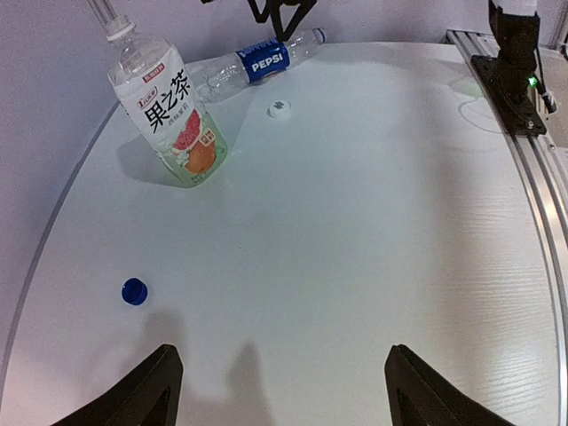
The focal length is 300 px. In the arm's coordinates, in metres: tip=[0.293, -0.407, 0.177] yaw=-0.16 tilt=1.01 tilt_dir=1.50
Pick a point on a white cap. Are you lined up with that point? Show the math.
White cap: at (121, 26)
Where the gripper would land if it went straight down: (312, 374)
Gap right in the picture ≈ -0.150 m
Gap up in the picture ≈ 0.260 m
Picture right, in the arm's axes = (cos(yaw), sin(yaw)) = (cos(-0.16), sin(-0.16)) = (0.987, -0.159)
Picture up, in the arm's axes = (-sin(yaw), cos(yaw)) = (0.159, 0.987)
Move = gap right × picture right + gap up × picture up = -0.150 × (0.987, -0.159) + 0.260 × (0.159, 0.987) = (-0.107, 0.280) m
New position = tip + move = (0.293, -0.407) + (-0.107, 0.280) = (0.186, -0.127) m
Distance to move = √((-0.107)² + 0.280²) = 0.300 m
Lined up (within 0.02 m)? 0.300 ≥ 0.02, so no
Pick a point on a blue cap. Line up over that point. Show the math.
Blue cap: at (135, 290)
Where the gripper would land if it went straight down: (312, 374)
Gap right in the picture ≈ -0.198 m
Gap up in the picture ≈ 0.083 m
Picture right, in the arm's axes = (cos(yaw), sin(yaw)) = (cos(-0.16), sin(-0.16)) = (0.987, -0.159)
Picture up, in the arm's axes = (-sin(yaw), cos(yaw)) = (0.159, 0.987)
Move = gap right × picture right + gap up × picture up = -0.198 × (0.987, -0.159) + 0.083 × (0.159, 0.987) = (-0.182, 0.113) m
New position = tip + move = (0.293, -0.407) + (-0.182, 0.113) = (0.111, -0.294) m
Distance to move = √((-0.182)² + 0.113²) = 0.214 m
Already lined up (within 0.02 m)? 0.214 ≥ 0.02, so no
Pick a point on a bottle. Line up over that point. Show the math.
Bottle: at (148, 79)
Where the gripper would land if it went straight down: (312, 374)
Gap right in the picture ≈ -0.134 m
Gap up in the picture ≈ 0.236 m
Picture right, in the arm's axes = (cos(yaw), sin(yaw)) = (cos(-0.16), sin(-0.16)) = (0.987, -0.159)
Picture up, in the arm's axes = (-sin(yaw), cos(yaw)) = (0.159, 0.987)
Move = gap right × picture right + gap up × picture up = -0.134 × (0.987, -0.159) + 0.236 × (0.159, 0.987) = (-0.095, 0.254) m
New position = tip + move = (0.293, -0.407) + (-0.095, 0.254) = (0.198, -0.153) m
Distance to move = √((-0.095)² + 0.254²) = 0.271 m
Already lined up (within 0.02 m)? 0.271 ≥ 0.02, so no
